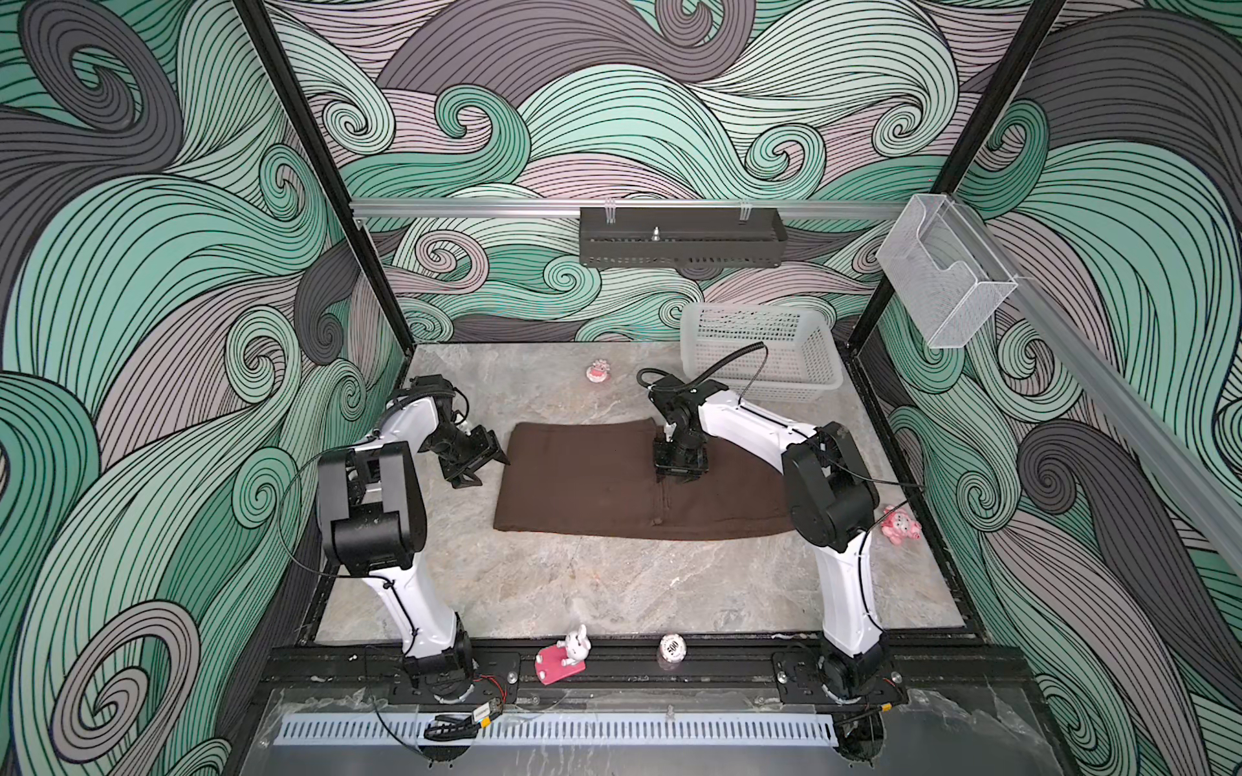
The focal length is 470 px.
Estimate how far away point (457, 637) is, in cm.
66.4
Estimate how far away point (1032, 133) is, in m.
0.772
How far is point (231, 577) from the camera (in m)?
0.698
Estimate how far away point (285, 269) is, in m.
0.825
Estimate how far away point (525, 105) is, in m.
0.854
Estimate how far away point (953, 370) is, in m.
0.942
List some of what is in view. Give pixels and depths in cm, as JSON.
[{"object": "white slotted cable duct", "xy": [698, 729], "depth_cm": 70.9}, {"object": "black front mounting rail", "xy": [944, 668], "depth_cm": 76.7}, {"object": "pink card with bunny figure", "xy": [565, 659], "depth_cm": 72.0}, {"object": "small pink white cupcake toy", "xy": [599, 372], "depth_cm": 114.8}]
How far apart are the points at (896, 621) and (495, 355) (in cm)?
102.0
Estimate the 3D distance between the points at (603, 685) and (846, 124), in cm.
107.3
